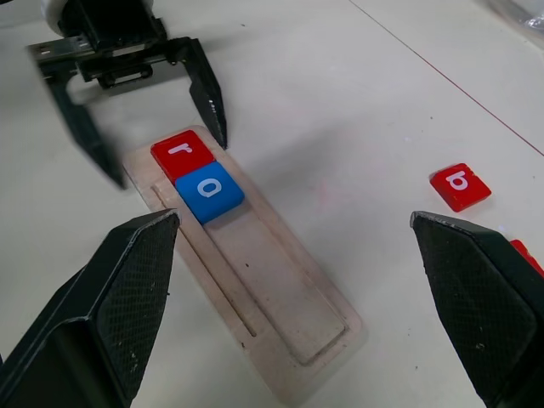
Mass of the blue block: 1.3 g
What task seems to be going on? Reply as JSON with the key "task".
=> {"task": "placing lettered blocks in a tray"}
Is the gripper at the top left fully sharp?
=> No, partly blurred.
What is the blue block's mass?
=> The blue block's mass is 1.3 g.
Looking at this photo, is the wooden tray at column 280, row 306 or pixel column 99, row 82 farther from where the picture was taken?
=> Pixel column 99, row 82
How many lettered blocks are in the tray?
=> There are two lettered blocks in the tray.
